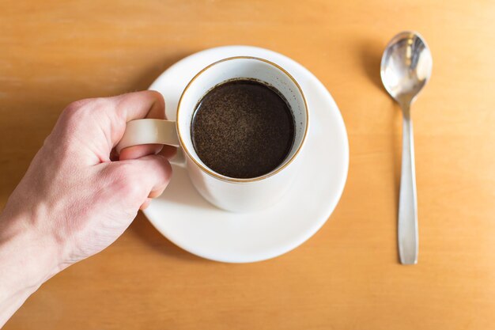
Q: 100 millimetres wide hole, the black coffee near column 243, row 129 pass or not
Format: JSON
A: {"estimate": true}
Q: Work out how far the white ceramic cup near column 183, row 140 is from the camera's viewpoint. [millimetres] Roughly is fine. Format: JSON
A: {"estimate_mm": 349}
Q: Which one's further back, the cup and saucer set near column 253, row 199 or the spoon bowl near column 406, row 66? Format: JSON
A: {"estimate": "spoon bowl"}
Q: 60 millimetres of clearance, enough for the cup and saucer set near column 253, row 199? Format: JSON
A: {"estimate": false}
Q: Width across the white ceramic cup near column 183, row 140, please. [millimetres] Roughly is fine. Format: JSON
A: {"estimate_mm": 84}
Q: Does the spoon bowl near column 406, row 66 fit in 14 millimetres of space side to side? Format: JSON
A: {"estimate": false}
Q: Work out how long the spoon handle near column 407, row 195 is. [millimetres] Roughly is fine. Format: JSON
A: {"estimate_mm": 101}
